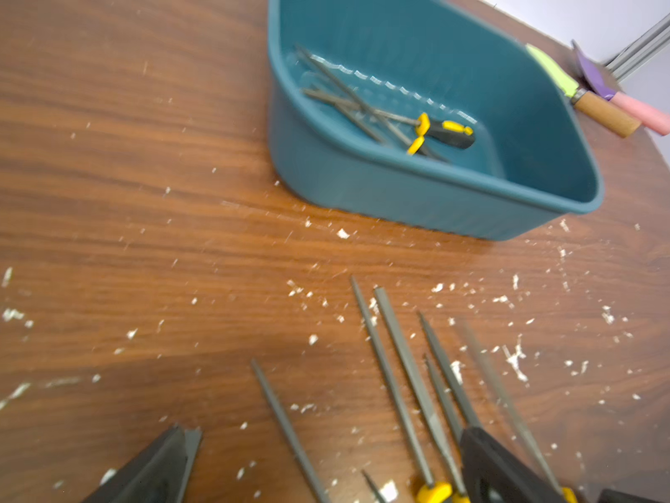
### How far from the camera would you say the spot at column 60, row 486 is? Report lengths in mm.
Relative to the camera, the spot at column 60, row 486 sits at a depth of 93 mm.

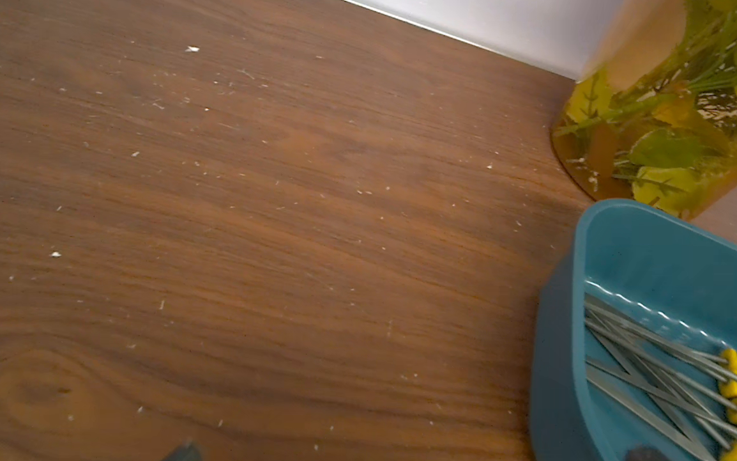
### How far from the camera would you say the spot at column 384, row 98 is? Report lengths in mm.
Relative to the camera, the spot at column 384, row 98 sits at a depth of 348 mm.

